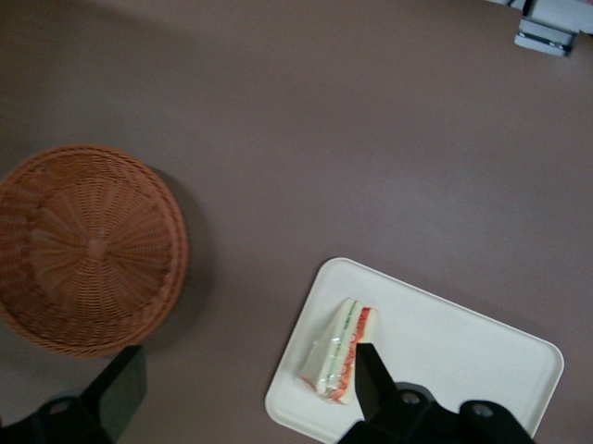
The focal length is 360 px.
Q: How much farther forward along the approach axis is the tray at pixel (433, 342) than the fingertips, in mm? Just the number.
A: 338
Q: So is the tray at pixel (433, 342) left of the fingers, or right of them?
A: right
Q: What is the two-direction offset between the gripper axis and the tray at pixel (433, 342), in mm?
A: 212 to the right and 177 down
